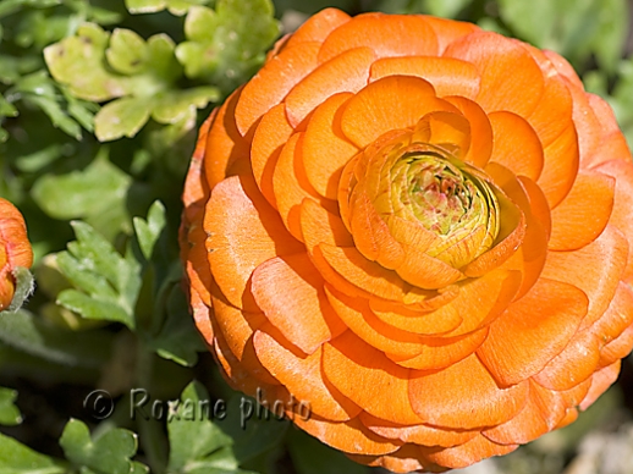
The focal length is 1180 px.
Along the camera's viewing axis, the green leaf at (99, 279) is 21 cm out.
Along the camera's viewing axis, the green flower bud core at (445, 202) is 18 cm out.
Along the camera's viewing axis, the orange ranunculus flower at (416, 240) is 18 cm out.
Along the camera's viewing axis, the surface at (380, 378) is 18 cm out.
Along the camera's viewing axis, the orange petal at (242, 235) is 18 cm out.
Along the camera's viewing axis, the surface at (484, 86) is 19 cm out.
